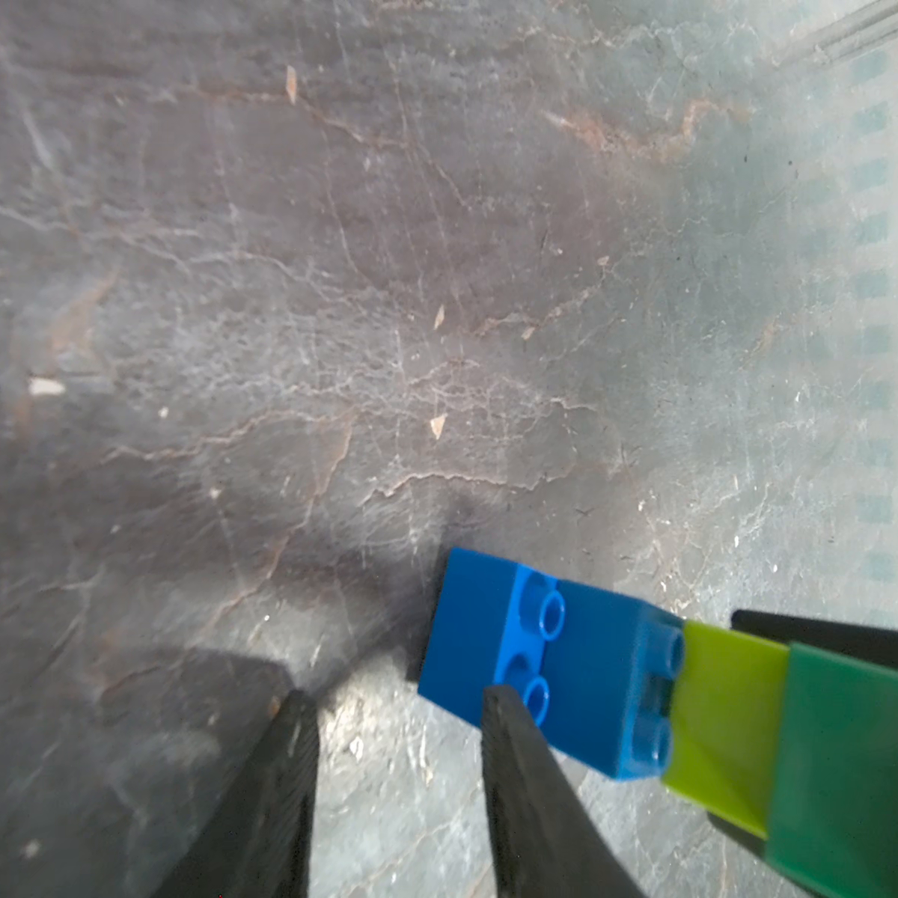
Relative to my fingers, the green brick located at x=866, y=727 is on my right.
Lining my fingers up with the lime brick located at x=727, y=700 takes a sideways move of 64 millimeters right.
